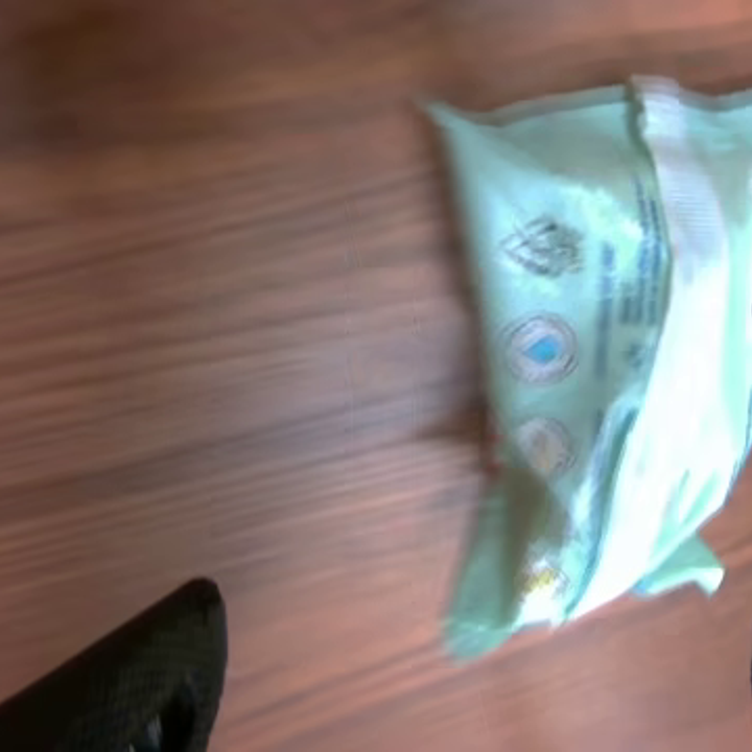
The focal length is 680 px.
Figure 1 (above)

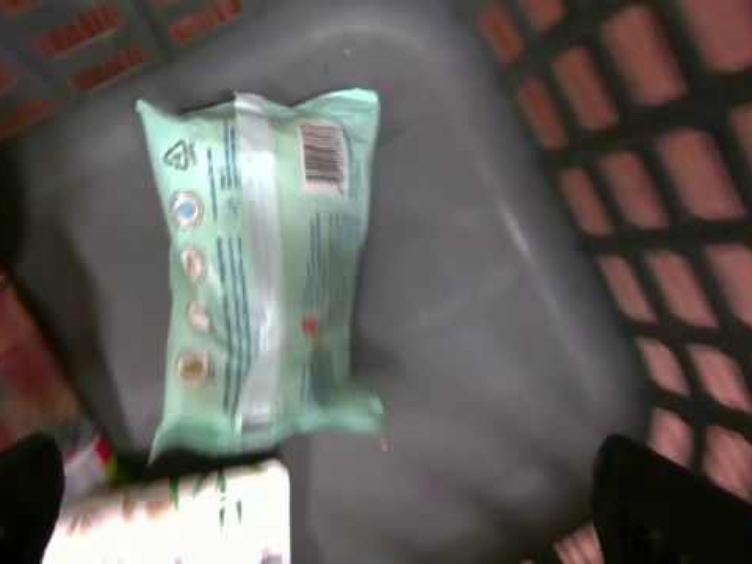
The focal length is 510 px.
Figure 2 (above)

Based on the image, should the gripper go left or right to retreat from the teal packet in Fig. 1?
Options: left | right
left
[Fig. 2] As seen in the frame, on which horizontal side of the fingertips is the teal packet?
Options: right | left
left
